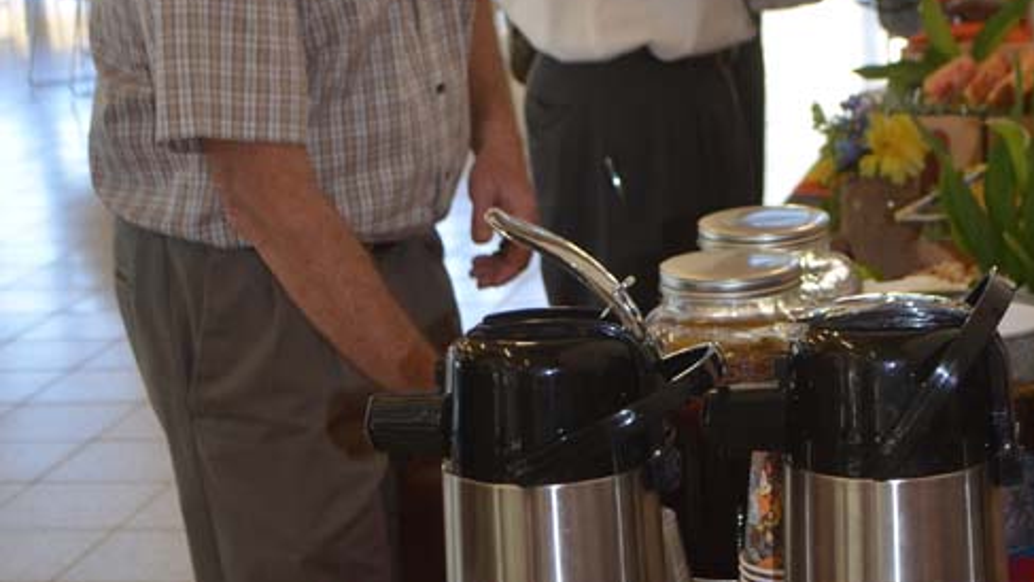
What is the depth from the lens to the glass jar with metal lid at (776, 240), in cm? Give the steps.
Edges: (706, 217), (859, 292)
Physical size across the line of sight ~ 15.7 cm
Apparent size = sqrt((859 - 706)**2 + (292 - 217)**2) = 170 px
Focal length ~ 2230 px
Depth = focal length * physical size / apparent size = 2230 * 15.7 / 170 = 205.9 cm
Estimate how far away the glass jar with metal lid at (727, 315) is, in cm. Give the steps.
Edges: (650, 315), (801, 315)
Physical size across the line of sight ~ 12.3 cm
Apparent size = 801 - 650 = 151 px
Depth = focal length * physical size / apparent size = 2230 * 12.3 / 151 = 181.6 cm
